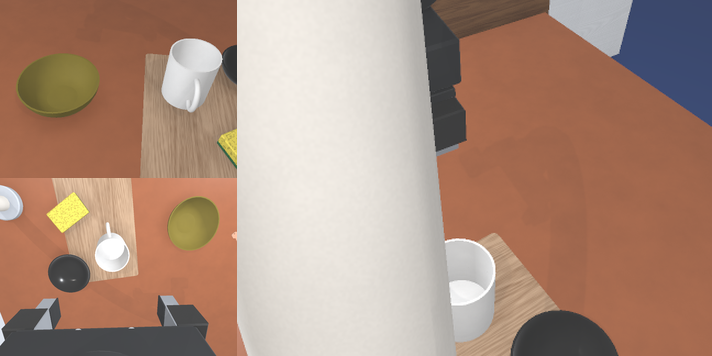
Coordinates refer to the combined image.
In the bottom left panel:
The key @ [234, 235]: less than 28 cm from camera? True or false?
false
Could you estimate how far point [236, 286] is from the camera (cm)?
approximately 60.6 cm
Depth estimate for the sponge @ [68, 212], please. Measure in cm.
approximately 44.5 cm
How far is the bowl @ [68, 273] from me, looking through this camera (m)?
approximately 0.531 m
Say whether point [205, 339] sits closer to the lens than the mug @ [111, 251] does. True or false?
false
